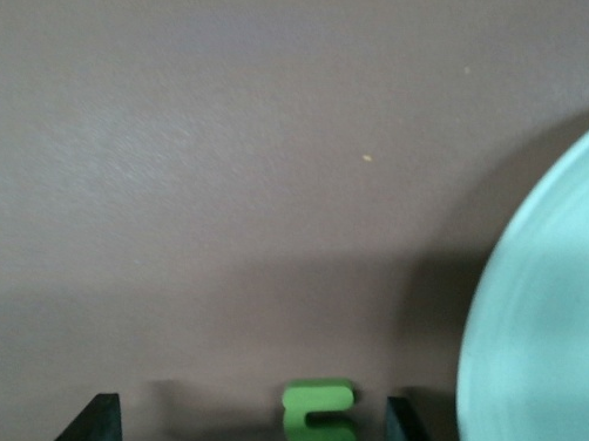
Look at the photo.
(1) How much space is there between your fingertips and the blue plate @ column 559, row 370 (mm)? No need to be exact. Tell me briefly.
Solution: The separation between the fingertips and the blue plate @ column 559, row 370 measures 102 mm.
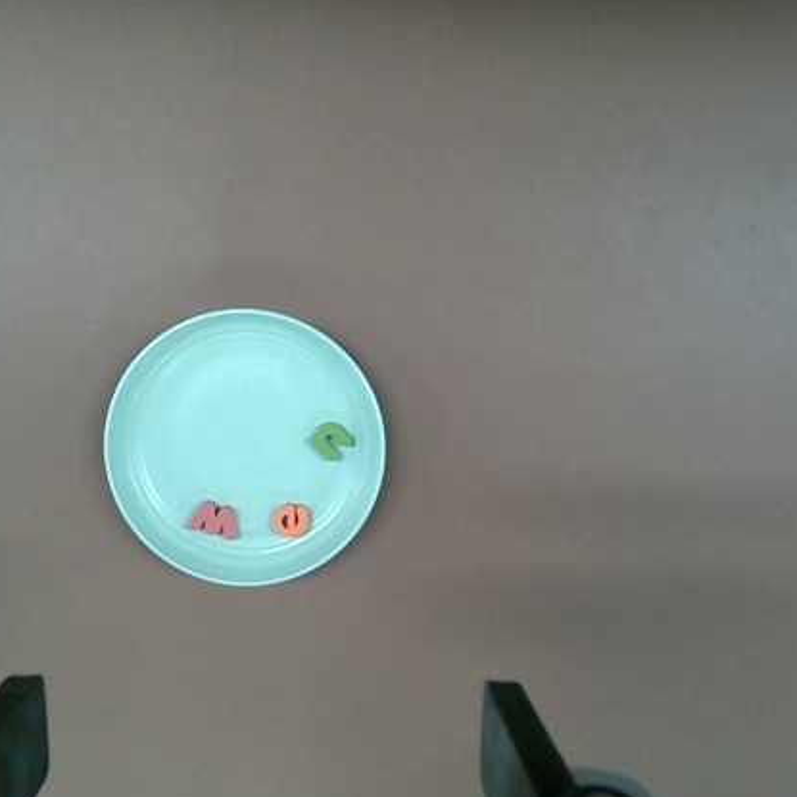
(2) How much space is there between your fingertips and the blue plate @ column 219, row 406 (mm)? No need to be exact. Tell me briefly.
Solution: The separation between the fingertips and the blue plate @ column 219, row 406 measures 386 mm.
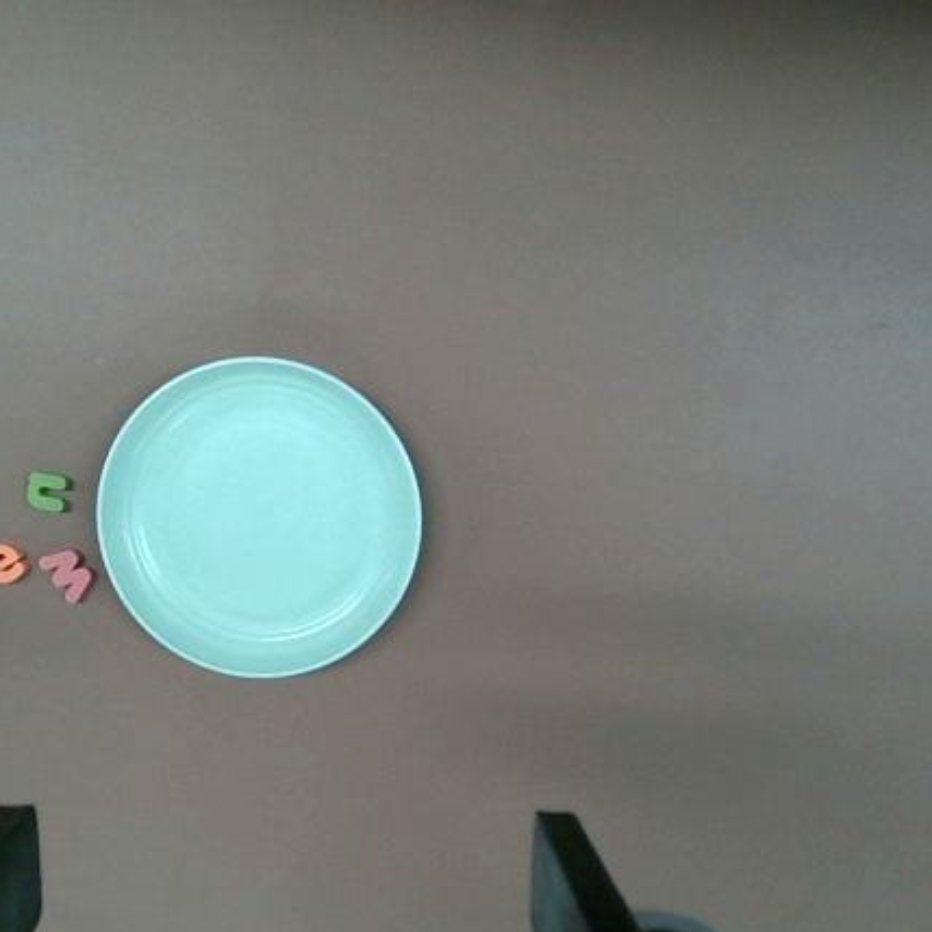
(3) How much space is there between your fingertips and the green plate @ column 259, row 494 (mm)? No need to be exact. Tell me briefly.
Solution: The separation between the fingertips and the green plate @ column 259, row 494 measures 377 mm.
